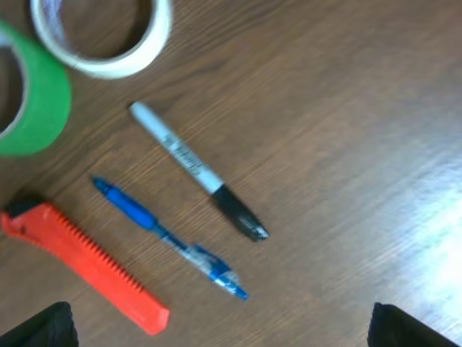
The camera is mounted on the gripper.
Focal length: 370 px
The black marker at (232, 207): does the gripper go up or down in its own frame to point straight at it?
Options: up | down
down
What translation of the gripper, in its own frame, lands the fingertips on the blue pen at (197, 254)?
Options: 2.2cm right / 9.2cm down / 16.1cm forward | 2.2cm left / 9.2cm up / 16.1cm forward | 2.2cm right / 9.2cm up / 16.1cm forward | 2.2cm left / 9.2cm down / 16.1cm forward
2.2cm left / 9.2cm down / 16.1cm forward
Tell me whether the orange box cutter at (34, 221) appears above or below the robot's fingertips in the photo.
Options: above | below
above
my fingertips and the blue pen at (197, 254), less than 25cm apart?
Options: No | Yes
Yes
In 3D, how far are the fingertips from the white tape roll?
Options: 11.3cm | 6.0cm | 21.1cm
21.1cm
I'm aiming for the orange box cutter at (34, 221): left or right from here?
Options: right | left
left
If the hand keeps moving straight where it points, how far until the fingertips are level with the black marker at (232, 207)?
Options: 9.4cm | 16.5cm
16.5cm
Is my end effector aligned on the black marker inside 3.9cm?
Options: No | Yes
No
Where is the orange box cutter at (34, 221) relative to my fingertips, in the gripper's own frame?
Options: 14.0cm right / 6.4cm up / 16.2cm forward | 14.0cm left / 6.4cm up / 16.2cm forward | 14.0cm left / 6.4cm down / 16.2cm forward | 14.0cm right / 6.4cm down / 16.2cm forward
14.0cm left / 6.4cm down / 16.2cm forward
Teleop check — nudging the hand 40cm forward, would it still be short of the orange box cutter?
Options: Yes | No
No
